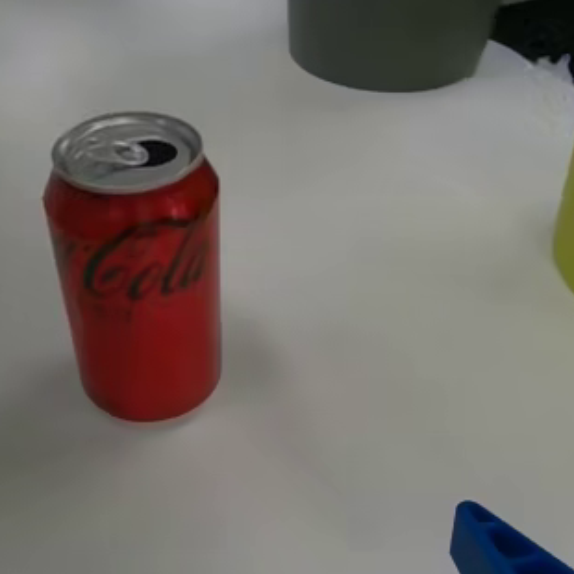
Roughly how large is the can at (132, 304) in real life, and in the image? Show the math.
True span ~ 13.0 cm
Edges: (130, 113), (134, 420)
Apparent span = sqrt((134 - 130)**2 + (420 - 113)**2) = 307 px
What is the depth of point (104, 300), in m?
0.27
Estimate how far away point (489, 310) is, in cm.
37.4
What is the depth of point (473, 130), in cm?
50.8
